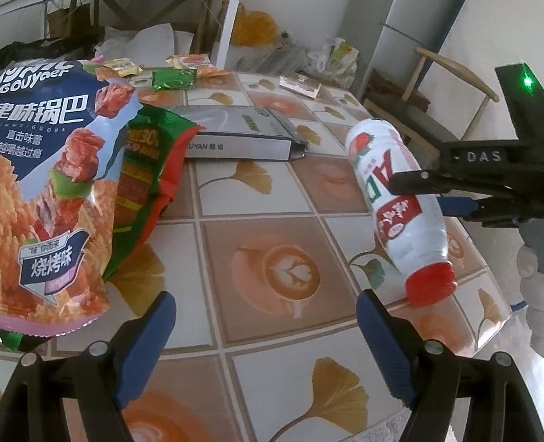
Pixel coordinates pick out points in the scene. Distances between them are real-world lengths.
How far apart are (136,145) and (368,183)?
20.0 cm

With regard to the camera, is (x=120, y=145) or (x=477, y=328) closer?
(x=120, y=145)

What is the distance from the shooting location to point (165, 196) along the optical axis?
0.17 metres

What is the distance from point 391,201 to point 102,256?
202 mm

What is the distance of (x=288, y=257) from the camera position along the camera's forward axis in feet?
0.63

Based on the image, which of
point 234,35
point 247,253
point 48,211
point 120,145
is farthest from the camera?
point 234,35

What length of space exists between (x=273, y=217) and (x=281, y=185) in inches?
1.81

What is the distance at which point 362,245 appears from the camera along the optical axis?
0.22 metres

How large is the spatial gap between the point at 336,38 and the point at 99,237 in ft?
7.39

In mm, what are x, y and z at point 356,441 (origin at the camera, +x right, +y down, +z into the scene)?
(48, 122, 107)

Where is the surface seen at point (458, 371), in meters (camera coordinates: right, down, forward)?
(0.055, 0.044, 0.056)

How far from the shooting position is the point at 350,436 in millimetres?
109

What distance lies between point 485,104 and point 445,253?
1119 millimetres

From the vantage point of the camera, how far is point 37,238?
99 millimetres

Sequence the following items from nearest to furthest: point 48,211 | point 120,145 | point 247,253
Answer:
point 48,211 → point 120,145 → point 247,253

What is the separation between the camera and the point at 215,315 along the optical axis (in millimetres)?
147

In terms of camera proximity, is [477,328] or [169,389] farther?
[477,328]

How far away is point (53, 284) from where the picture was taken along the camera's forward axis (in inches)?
3.69

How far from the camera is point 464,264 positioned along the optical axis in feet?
0.78

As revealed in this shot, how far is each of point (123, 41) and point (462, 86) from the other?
1.89 metres

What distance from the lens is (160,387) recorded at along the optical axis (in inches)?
4.25

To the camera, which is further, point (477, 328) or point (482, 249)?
point (482, 249)

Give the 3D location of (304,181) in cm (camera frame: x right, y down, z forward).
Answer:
(3.2, -3.9, 26.4)
